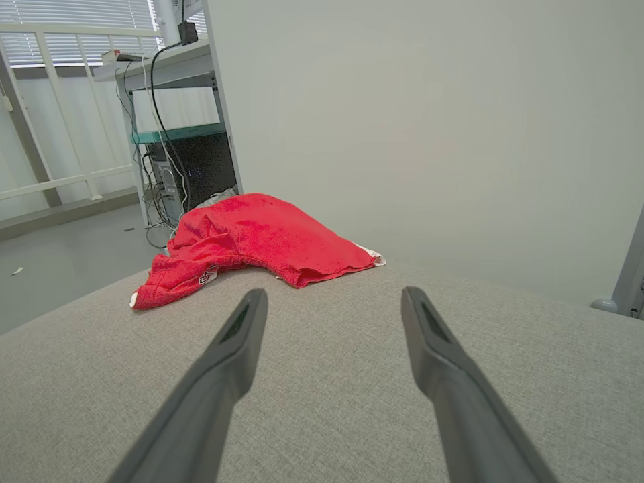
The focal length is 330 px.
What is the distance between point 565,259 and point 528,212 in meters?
0.104

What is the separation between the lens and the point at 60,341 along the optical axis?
347mm

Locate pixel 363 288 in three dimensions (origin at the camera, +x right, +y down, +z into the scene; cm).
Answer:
(4.9, 5.6, 38.4)

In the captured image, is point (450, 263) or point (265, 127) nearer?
point (450, 263)

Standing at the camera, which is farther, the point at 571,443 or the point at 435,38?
the point at 435,38

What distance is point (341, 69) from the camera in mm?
718

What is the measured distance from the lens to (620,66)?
0.448 metres

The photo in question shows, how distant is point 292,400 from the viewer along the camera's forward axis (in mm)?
233

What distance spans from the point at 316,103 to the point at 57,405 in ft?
2.354

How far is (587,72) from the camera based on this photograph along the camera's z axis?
0.472 meters

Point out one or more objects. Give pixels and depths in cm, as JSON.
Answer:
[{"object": "garment", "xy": [248, 241], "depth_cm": 45.8}]

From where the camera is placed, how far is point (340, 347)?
28.1 cm

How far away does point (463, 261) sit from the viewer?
0.677 m

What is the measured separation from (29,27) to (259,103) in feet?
6.092

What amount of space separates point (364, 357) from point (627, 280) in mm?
524

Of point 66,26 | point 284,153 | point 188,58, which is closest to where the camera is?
point 284,153

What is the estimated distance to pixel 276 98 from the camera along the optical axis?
85.2cm

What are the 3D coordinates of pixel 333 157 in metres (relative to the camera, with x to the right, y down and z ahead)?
(0.026, -0.199, 0.804)
